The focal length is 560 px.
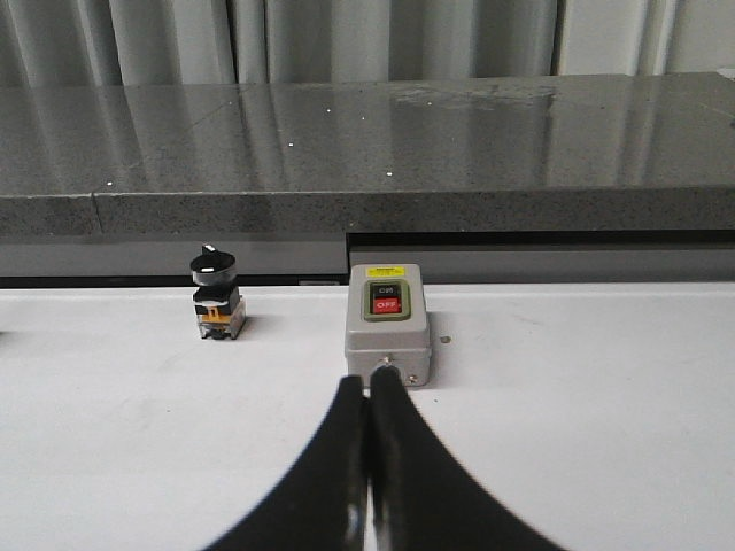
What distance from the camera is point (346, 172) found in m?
0.543

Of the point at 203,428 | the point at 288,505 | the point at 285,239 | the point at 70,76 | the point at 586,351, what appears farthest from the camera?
the point at 70,76

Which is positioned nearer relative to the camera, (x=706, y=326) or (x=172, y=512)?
(x=172, y=512)

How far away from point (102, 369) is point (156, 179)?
189mm

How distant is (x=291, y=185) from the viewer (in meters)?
0.511

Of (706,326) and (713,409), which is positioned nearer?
(713,409)

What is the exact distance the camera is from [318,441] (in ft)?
0.280

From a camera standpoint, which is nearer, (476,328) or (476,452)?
(476,452)

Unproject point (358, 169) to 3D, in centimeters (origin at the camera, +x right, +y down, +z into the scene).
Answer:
(-0.5, -9.0, 54.9)

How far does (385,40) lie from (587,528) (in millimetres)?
912

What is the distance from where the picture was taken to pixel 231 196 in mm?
495

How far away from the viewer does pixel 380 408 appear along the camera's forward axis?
0.095m

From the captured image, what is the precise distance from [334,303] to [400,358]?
13.9 centimetres

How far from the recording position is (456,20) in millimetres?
1031

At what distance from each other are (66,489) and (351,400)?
30.5cm

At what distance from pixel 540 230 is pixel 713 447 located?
212 mm

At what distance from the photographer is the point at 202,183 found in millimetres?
524

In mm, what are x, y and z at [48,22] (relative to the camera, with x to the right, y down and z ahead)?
(-583, -443, 1054)

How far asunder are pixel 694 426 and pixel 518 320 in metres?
0.150

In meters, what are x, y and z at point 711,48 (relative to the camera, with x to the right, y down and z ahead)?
(0.599, -0.368, 0.982)

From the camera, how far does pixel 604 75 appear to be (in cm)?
100.8

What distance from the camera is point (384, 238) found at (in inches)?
20.44

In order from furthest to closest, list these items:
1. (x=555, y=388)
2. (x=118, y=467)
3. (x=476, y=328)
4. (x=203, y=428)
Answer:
(x=476, y=328) → (x=555, y=388) → (x=203, y=428) → (x=118, y=467)
